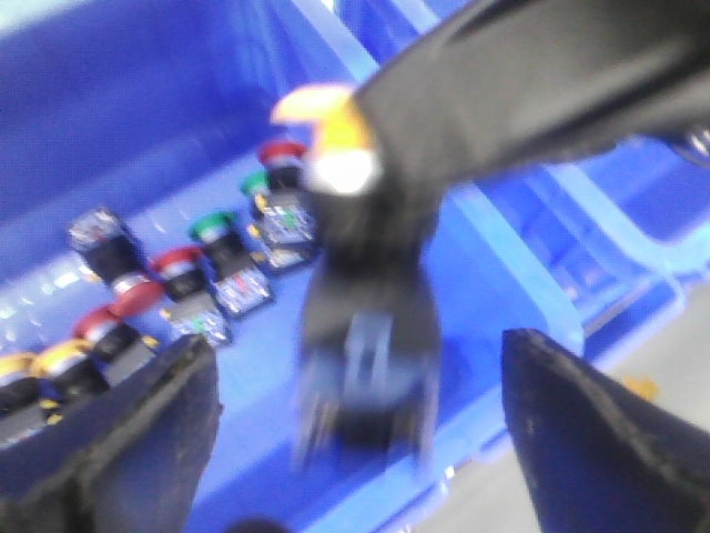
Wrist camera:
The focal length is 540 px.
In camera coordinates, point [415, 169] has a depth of 9.4 centimeters.
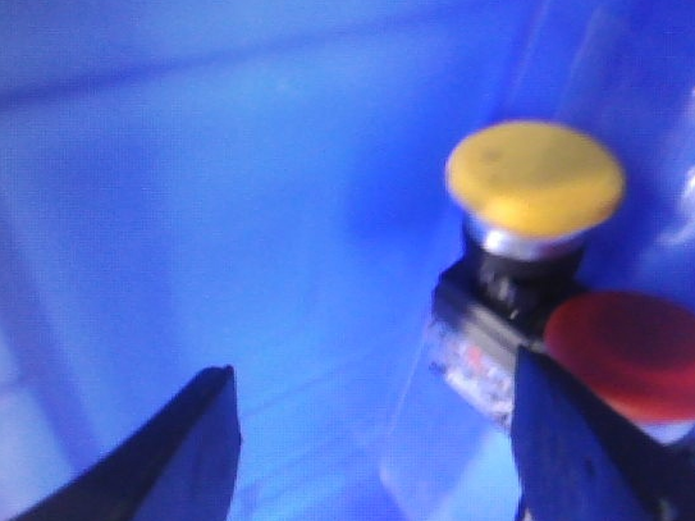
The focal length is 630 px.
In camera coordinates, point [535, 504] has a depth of 10.6 centimeters.
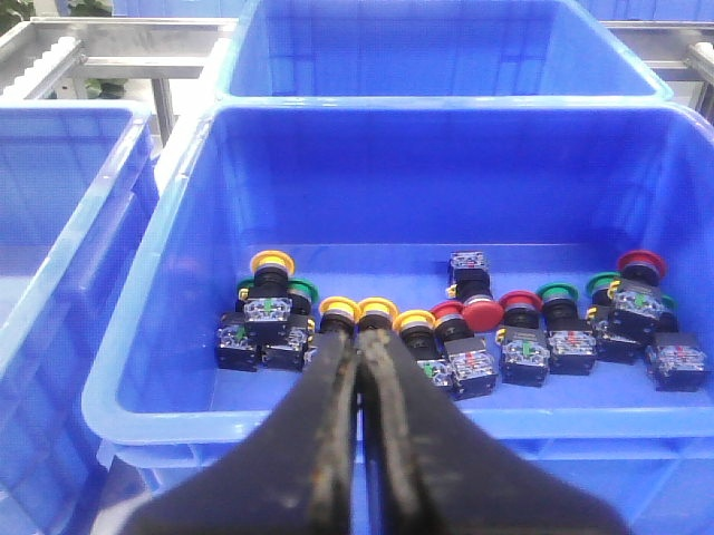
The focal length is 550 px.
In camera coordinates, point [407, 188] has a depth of 53.2 centimeters.
